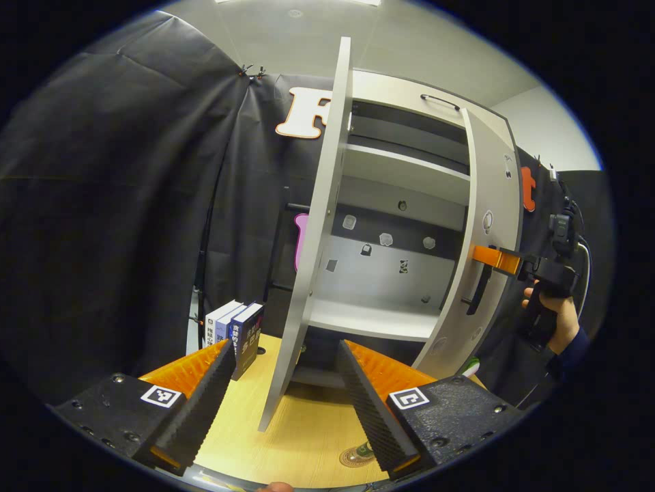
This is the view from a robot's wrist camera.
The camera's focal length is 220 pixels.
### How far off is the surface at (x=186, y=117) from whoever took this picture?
406 mm

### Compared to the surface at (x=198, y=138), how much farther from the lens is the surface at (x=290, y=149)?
217 mm

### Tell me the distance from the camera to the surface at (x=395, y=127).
537 mm

